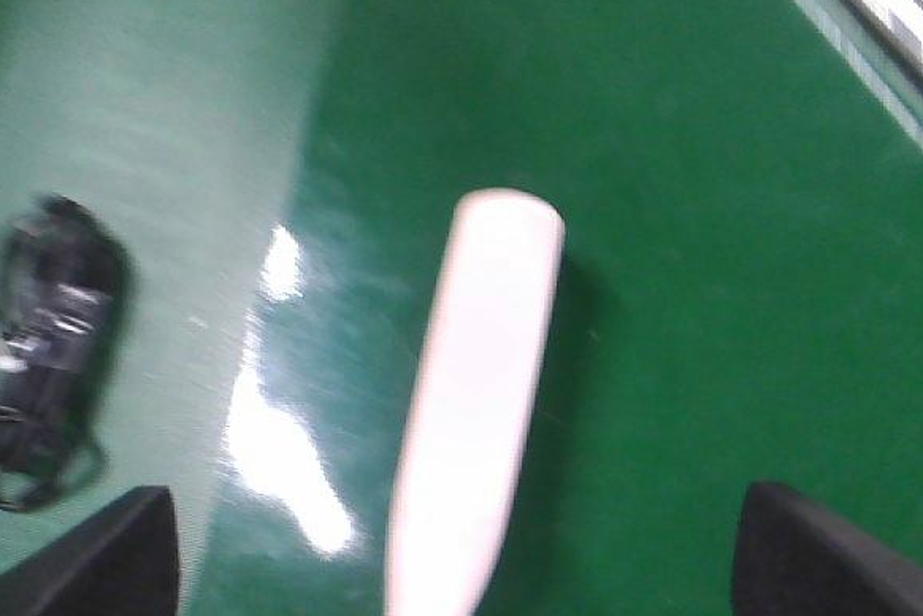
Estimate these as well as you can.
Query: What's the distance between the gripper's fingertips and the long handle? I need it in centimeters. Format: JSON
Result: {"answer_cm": 14.9}
